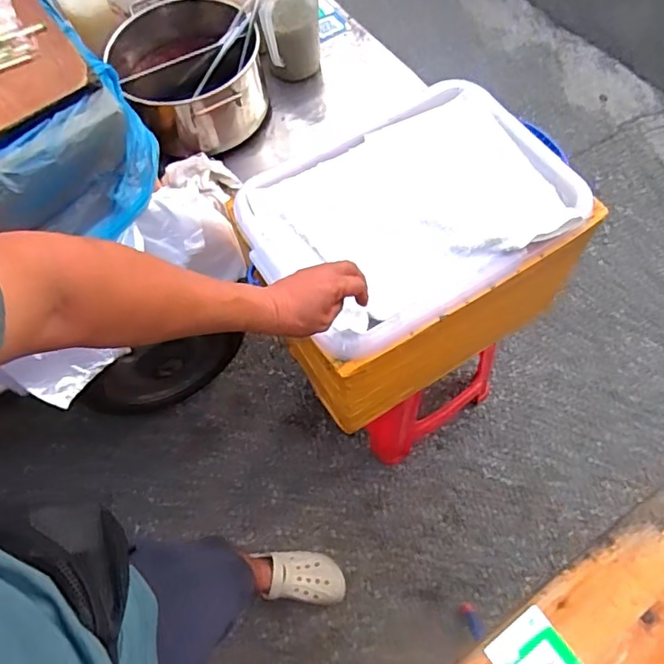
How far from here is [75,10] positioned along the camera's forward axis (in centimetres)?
124.2

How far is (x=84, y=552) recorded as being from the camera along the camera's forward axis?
544mm

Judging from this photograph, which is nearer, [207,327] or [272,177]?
[207,327]

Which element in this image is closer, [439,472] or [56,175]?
[56,175]

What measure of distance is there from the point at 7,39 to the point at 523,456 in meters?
1.42

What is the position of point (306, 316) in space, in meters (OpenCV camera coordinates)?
(-0.029, -0.017, 0.617)

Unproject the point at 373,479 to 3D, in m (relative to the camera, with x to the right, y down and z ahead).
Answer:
(0.112, 0.395, 1.452)

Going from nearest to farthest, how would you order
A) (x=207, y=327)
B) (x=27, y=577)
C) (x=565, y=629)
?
(x=27, y=577) < (x=207, y=327) < (x=565, y=629)

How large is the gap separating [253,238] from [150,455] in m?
0.92

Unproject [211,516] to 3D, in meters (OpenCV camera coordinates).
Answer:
(-0.320, 0.491, 1.440)

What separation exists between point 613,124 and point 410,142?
1.48 meters

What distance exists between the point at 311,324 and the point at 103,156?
0.42 meters

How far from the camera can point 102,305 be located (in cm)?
42.6

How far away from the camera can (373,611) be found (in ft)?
4.32

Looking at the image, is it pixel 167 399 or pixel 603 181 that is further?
pixel 603 181

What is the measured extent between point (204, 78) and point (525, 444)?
1.20m

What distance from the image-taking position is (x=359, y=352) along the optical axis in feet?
2.48

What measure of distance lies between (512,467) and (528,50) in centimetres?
167.3

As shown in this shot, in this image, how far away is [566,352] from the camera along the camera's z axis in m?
1.59

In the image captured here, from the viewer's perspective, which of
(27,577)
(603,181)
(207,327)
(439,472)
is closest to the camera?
(27,577)

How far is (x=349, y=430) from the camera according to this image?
1004 mm

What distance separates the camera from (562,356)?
5.204ft

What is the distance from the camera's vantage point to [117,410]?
1.51m
